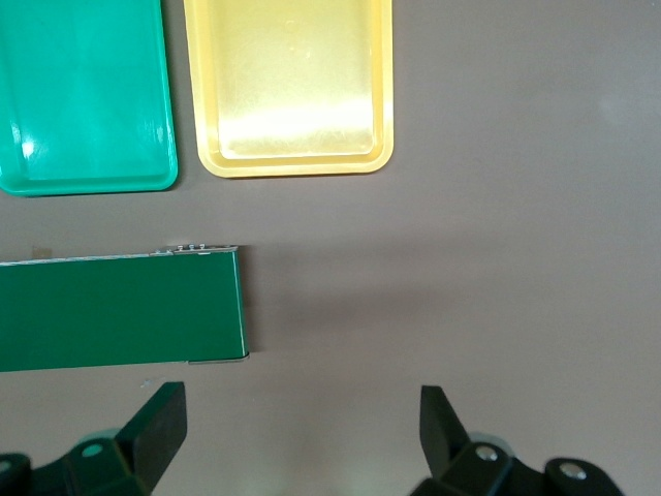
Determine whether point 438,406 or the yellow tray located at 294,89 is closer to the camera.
point 438,406

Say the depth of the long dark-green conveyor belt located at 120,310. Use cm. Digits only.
53.3

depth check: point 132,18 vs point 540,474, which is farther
point 132,18

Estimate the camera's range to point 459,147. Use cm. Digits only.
56.7

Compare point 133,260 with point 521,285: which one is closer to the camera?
point 133,260

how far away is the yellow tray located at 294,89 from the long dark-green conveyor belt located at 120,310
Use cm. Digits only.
38.2

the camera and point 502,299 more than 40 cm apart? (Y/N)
Y

